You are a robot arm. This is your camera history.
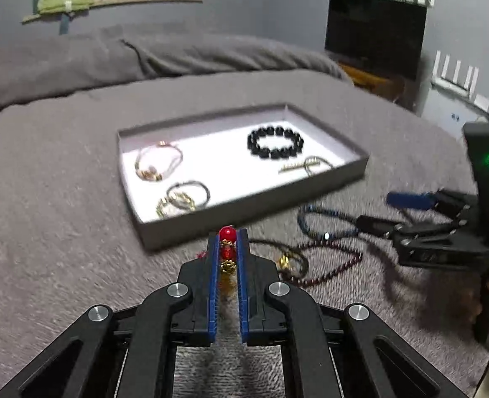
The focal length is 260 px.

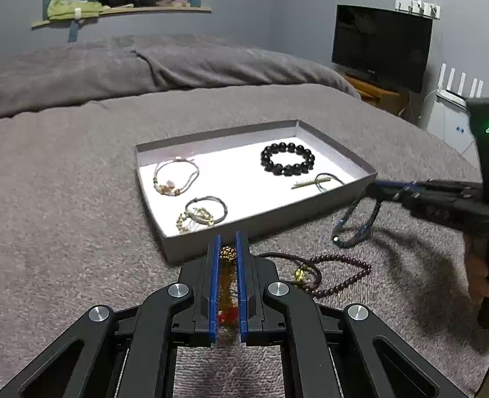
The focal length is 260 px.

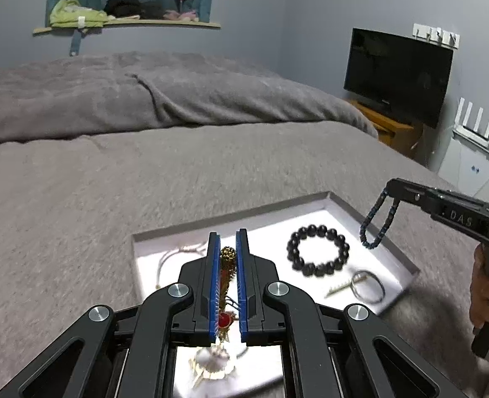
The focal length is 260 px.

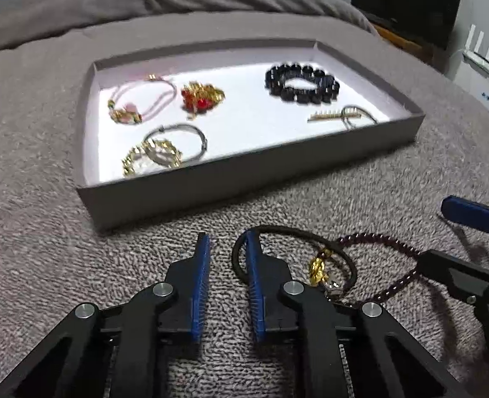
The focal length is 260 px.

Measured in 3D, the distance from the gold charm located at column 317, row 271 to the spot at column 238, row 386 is 7 cm.
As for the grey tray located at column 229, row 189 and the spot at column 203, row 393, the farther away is the grey tray located at column 229, row 189.
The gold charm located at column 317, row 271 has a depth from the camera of 12 cm.
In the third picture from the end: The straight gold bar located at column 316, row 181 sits 35 cm from the camera.
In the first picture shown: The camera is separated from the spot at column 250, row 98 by 56 cm.
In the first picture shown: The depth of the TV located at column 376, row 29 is 112 cm.
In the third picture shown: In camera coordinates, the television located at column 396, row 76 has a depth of 116 cm.
